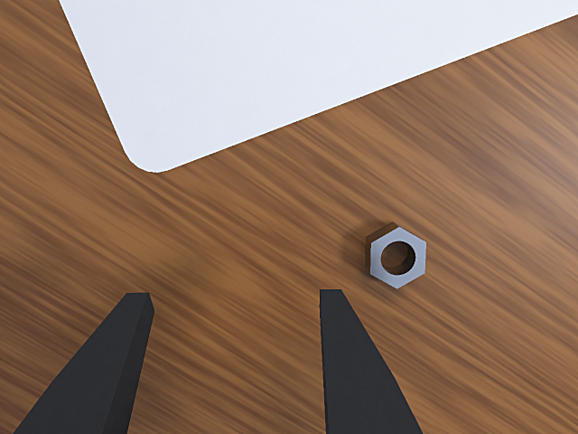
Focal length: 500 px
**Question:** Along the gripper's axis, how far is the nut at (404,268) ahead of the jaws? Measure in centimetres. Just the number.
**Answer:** 3.1

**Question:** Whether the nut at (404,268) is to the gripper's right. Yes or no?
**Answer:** Yes.

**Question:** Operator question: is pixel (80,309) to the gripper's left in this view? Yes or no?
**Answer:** Yes.

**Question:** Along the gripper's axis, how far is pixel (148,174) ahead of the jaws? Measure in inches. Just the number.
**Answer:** 2.0

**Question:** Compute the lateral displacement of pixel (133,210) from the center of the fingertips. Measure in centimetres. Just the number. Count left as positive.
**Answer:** 4.0

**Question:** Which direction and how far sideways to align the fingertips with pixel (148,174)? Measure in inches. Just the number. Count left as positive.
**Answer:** 1.3

